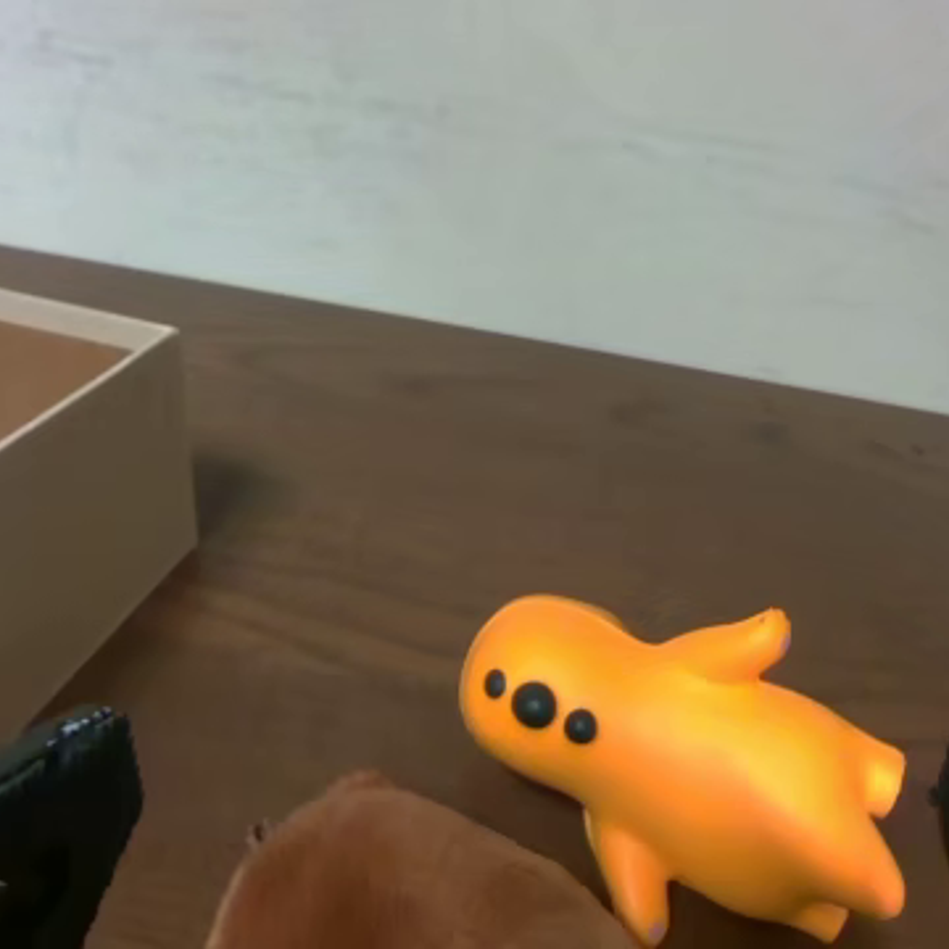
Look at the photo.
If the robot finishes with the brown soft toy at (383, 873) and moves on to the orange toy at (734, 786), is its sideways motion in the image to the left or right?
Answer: right
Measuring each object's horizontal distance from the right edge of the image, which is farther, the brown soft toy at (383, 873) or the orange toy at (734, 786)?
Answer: the brown soft toy
